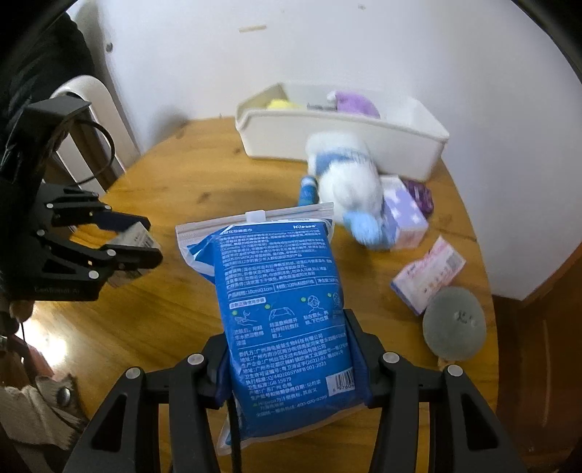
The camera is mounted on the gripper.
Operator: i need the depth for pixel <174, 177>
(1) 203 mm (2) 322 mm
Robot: (2)
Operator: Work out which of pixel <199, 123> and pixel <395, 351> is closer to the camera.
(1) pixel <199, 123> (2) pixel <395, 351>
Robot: (2)
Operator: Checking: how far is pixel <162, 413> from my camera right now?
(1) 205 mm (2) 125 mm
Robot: (2)
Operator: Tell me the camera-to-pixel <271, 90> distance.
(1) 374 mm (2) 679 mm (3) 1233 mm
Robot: (1)
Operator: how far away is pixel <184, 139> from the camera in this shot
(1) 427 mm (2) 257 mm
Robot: (1)
